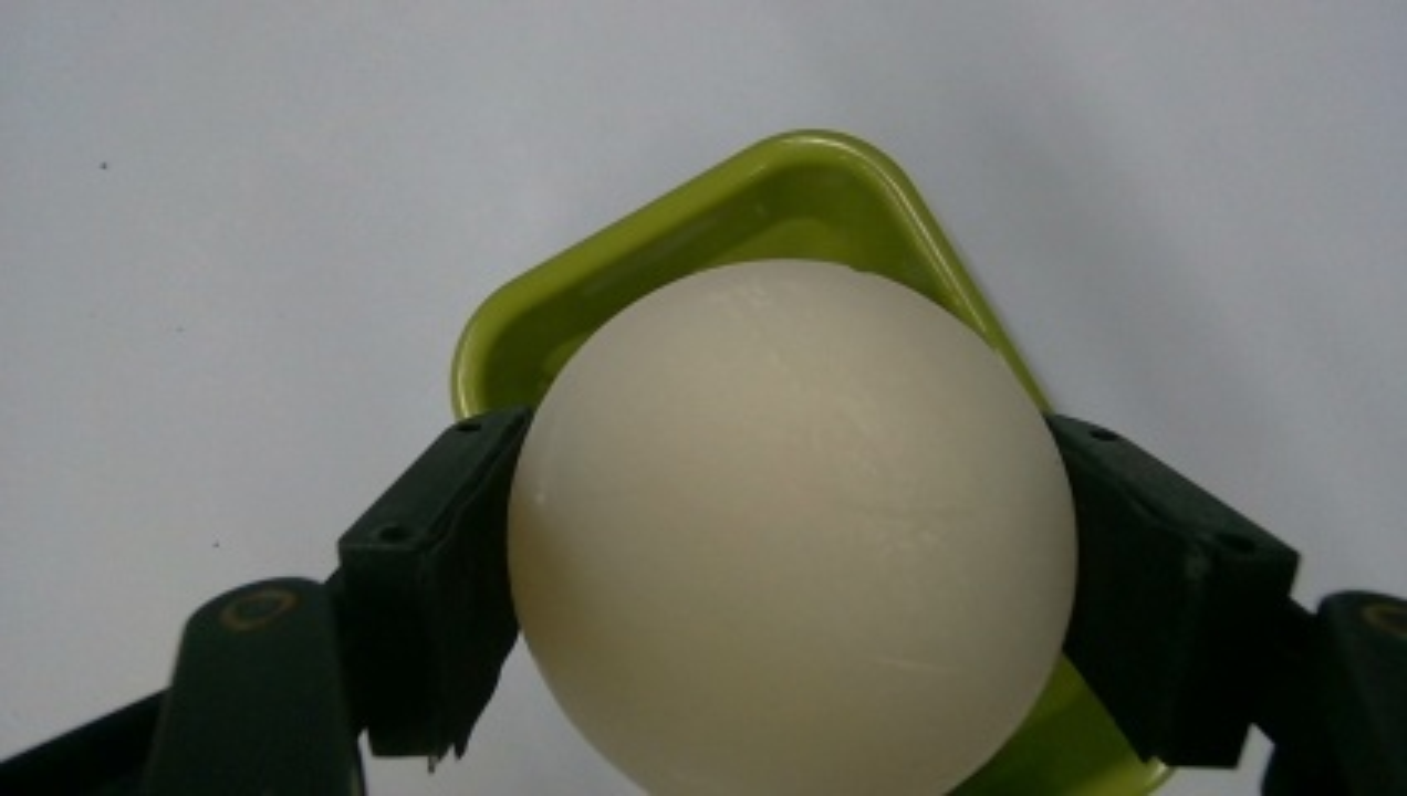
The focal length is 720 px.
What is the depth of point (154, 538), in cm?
16.6
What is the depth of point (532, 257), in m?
0.167
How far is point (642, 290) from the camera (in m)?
0.145
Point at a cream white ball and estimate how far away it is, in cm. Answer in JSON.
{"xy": [794, 515], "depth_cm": 6.9}
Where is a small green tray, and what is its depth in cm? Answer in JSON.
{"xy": [808, 197], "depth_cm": 14.1}
